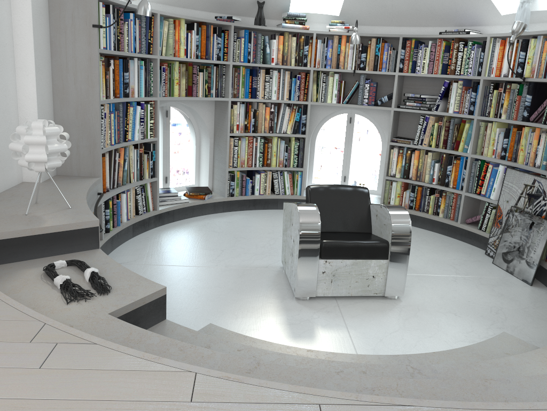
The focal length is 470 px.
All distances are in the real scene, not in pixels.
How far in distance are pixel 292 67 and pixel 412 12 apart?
4.57 ft

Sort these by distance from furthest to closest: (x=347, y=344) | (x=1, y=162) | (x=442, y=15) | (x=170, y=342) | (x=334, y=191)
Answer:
(x=442, y=15) > (x=334, y=191) > (x=1, y=162) > (x=347, y=344) > (x=170, y=342)

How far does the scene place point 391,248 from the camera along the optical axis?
3.37 metres

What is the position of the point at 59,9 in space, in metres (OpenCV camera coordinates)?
(-1.54, -1.31, 3.41)

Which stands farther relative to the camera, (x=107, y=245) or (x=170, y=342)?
(x=107, y=245)

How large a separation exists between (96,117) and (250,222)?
206cm

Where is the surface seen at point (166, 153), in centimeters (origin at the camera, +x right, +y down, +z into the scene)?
(-212, -75, 937)

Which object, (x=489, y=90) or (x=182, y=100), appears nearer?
(x=489, y=90)

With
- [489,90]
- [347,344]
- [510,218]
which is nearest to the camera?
[347,344]

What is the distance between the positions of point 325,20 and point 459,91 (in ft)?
5.70

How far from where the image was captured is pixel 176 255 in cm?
407

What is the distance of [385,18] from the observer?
530 centimetres

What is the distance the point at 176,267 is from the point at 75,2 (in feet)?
6.92

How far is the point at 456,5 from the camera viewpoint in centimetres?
476

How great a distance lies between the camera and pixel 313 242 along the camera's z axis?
3276 mm

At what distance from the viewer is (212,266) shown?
388cm

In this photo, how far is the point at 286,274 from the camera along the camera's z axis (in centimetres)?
371

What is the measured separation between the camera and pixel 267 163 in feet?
18.1

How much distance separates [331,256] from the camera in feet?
10.9

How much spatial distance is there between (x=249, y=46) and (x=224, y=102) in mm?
659

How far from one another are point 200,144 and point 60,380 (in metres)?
4.43

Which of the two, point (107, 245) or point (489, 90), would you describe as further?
point (489, 90)

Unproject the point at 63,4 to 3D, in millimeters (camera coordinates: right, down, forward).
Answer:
(-1510, -1343, 3402)
